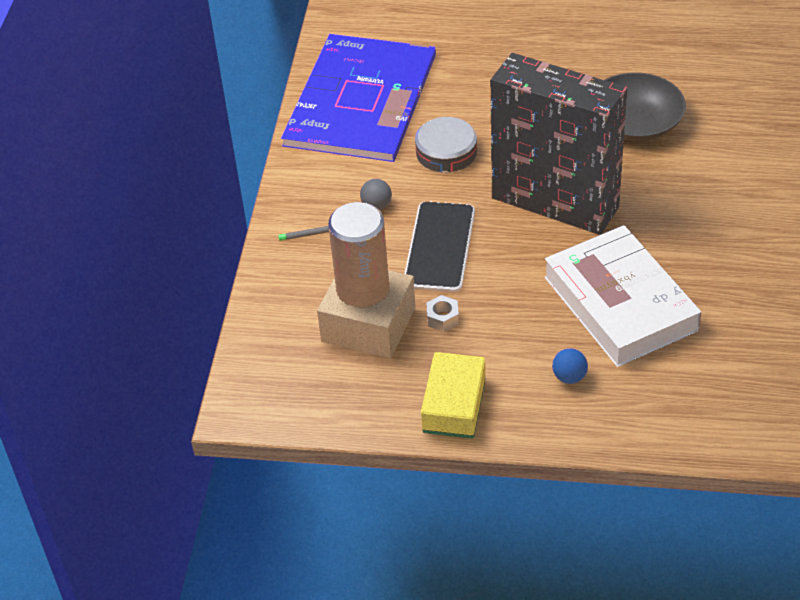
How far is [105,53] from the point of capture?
2176 mm

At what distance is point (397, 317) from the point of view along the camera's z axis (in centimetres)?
195.3

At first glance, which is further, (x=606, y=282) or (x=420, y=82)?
(x=420, y=82)

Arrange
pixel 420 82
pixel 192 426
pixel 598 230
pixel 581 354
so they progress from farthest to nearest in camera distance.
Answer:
pixel 192 426 > pixel 420 82 > pixel 598 230 > pixel 581 354

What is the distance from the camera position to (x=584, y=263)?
6.598 feet

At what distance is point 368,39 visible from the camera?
2372mm

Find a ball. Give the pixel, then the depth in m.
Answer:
(376, 193), 2.115 m

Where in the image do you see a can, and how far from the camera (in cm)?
[359,254], 187.4 cm

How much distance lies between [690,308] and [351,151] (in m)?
0.55

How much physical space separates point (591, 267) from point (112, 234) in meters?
0.69

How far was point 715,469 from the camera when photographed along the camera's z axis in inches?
71.99

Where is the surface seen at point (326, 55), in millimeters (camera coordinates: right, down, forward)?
(-108, -360, 2352)

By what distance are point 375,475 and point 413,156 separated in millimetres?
865

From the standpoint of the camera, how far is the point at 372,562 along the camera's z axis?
277.8 cm

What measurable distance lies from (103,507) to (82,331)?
29.0cm

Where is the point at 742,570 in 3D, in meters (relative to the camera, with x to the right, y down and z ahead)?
(0.586, 0.463, 2.728)

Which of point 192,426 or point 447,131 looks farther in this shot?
point 192,426

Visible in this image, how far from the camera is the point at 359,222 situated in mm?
1874

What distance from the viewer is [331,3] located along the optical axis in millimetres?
2463
